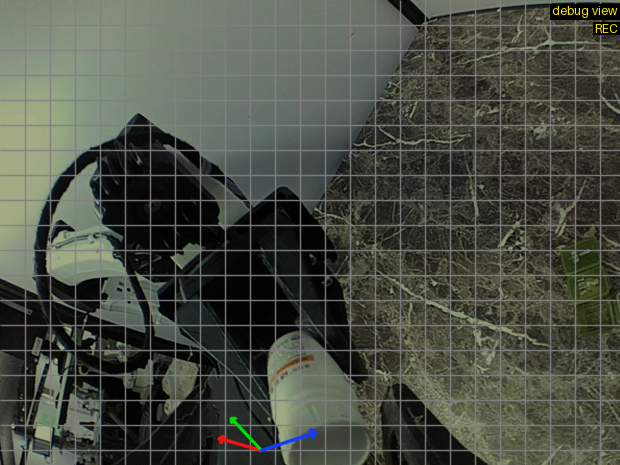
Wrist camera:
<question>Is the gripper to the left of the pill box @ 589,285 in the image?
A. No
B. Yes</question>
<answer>B.</answer>
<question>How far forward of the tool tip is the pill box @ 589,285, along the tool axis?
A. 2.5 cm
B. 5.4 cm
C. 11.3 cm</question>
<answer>C.</answer>
